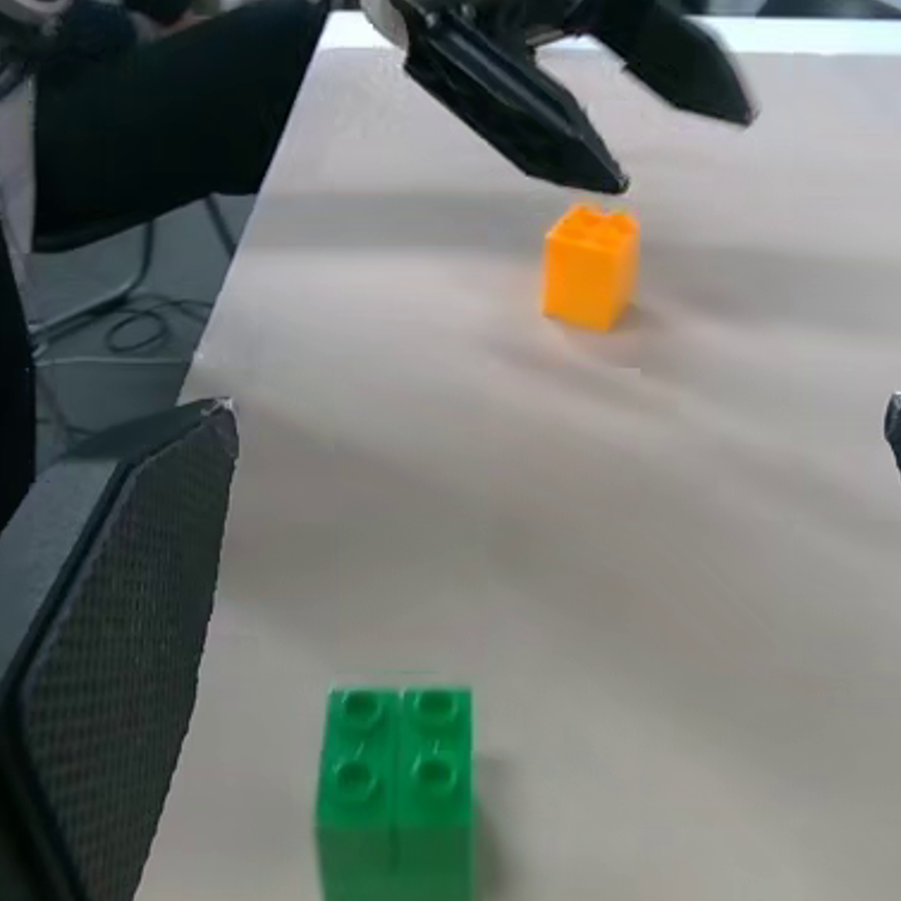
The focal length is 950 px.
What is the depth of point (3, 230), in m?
0.815
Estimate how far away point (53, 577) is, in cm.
6.4
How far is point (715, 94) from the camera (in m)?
0.329
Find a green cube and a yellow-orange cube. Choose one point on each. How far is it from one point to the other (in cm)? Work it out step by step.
Green cube: pixel (383, 782), depth ≈ 17.3 cm
Yellow-orange cube: pixel (589, 266), depth ≈ 35.7 cm
Difference in the image plane ≈ 12.2 cm
Depth difference = 35.7 - 17.3 = 18.4 cm
Total distance = √(difference in the image plane² + depth difference²) = √(12.2² + 18.4²) = 22.1 cm
